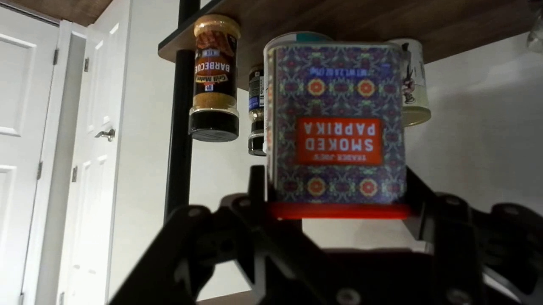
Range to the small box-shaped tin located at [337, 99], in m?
0.139 m

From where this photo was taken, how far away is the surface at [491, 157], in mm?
485 mm

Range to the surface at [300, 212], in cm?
13.1 cm

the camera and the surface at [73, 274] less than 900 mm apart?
No

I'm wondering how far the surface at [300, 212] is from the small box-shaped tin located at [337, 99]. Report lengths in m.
0.052 m

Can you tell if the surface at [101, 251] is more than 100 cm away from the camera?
Yes

